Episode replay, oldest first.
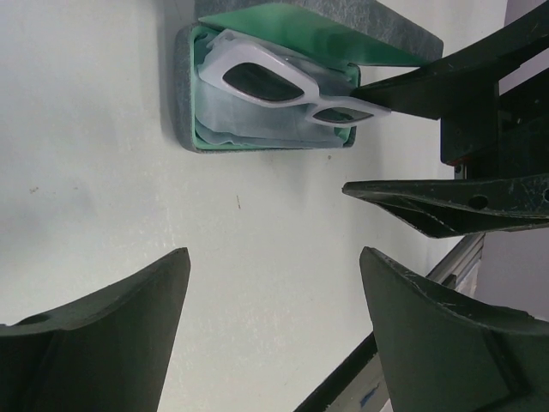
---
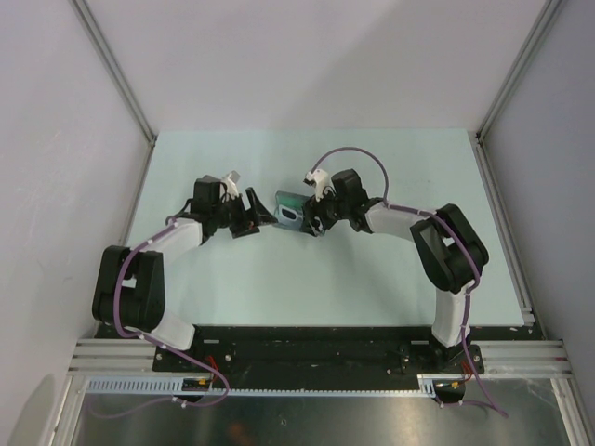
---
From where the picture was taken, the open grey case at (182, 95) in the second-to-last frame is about 18.1 centimetres away.
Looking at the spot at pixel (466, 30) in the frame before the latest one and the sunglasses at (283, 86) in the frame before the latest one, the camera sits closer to the sunglasses at (283, 86) in the frame before the latest one.
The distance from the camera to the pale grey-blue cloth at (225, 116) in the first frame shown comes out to 20.3 centimetres.
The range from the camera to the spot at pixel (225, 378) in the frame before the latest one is 26.1 centimetres.
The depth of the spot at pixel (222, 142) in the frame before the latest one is 20.0 centimetres.
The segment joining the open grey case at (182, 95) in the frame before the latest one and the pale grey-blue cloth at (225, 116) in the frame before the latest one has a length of 3.0 centimetres.
